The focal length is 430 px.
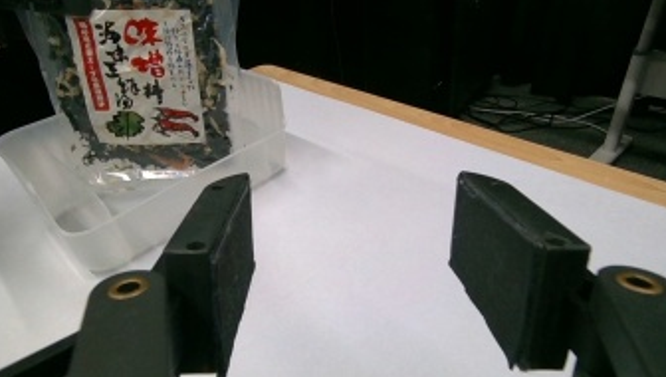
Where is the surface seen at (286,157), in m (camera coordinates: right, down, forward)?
(-0.052, -0.034, 0.473)

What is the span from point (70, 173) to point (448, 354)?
1.231ft

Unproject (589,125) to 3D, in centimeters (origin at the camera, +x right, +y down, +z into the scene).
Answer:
(108.5, -26.6, 184.9)

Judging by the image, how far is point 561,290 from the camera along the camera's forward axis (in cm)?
7.3

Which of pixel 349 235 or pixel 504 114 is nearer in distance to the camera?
pixel 349 235

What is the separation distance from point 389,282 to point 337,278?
0.038 meters

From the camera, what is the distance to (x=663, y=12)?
51.64 inches

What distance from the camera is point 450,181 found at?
0.421 metres

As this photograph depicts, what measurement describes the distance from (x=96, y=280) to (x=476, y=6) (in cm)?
168.4

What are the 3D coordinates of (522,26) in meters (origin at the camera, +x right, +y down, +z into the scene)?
(0.890, -0.762, 2.031)

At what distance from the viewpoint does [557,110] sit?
1.987 metres

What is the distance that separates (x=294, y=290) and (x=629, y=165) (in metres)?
1.686

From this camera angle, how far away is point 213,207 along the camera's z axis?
8.6 cm

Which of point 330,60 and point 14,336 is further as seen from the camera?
point 330,60

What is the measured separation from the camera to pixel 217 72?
0.368 meters

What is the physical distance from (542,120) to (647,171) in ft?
1.601

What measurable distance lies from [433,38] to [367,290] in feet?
4.918

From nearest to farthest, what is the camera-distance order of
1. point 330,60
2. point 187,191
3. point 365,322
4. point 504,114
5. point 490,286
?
point 490,286 → point 365,322 → point 187,191 → point 330,60 → point 504,114

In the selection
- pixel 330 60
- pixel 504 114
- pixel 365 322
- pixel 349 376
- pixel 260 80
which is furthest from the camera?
pixel 504 114

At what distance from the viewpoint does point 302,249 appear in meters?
0.356

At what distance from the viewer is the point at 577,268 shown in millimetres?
71

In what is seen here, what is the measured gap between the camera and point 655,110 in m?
1.875
